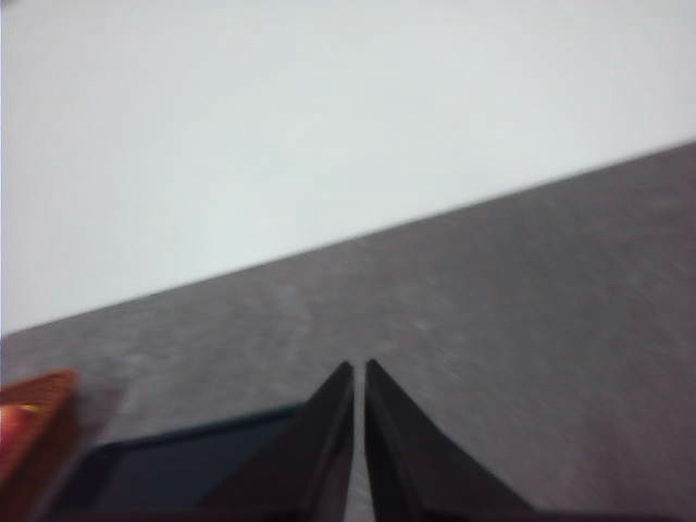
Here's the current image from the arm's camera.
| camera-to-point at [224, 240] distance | 0.827 metres |
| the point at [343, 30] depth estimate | 0.668 metres |
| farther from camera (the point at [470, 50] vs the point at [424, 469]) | the point at [470, 50] |
